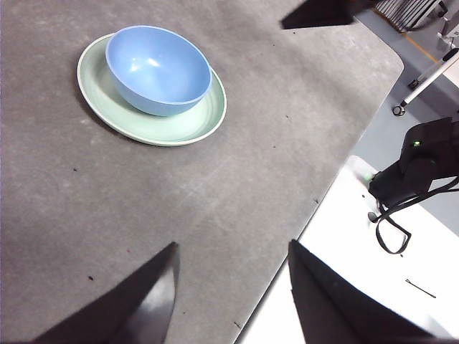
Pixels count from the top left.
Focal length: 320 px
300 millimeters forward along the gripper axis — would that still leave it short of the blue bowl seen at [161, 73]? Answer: yes
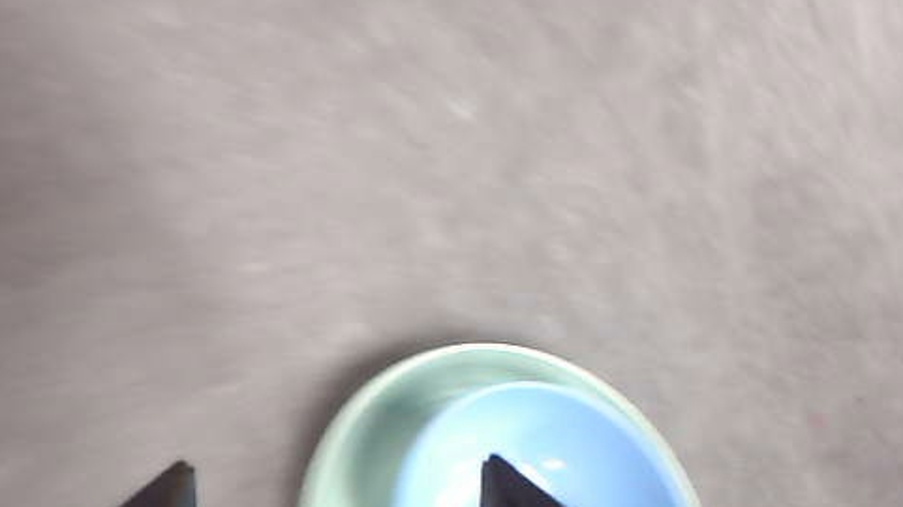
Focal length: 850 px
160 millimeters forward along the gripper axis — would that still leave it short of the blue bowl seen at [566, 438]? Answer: yes
